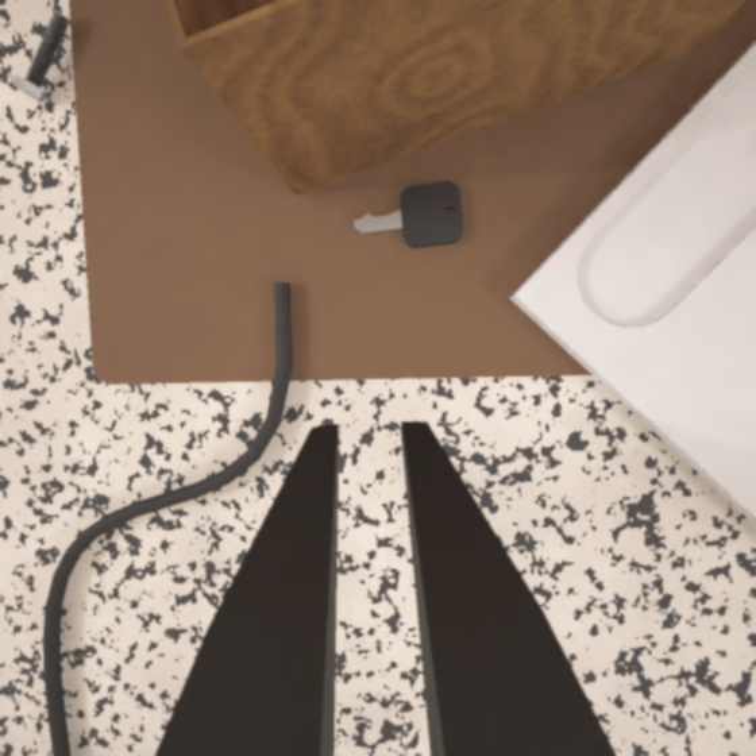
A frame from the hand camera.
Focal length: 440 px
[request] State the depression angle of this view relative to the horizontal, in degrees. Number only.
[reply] 84
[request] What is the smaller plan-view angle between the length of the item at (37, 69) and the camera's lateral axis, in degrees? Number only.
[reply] 60
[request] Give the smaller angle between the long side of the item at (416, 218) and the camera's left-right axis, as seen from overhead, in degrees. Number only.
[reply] 6
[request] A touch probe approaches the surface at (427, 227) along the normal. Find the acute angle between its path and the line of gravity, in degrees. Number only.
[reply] 0
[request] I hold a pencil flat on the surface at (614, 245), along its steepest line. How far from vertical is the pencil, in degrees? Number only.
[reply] 90
